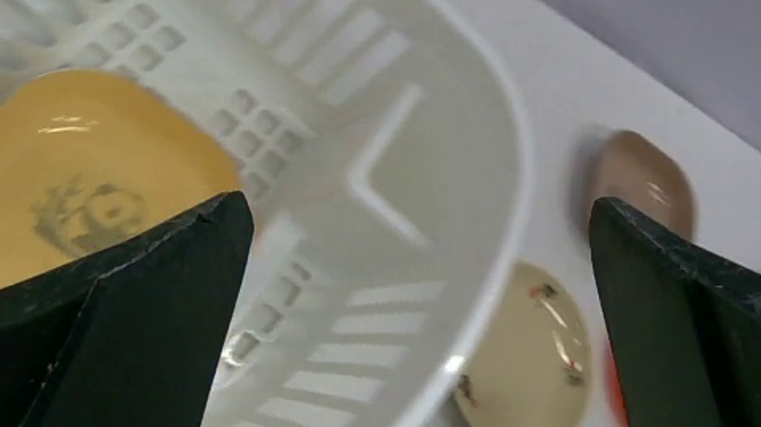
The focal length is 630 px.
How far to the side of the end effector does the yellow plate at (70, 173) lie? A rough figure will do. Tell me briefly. 0.22 m left or so.
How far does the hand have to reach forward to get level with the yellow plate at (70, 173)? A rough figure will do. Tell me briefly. Estimated 0.13 m.
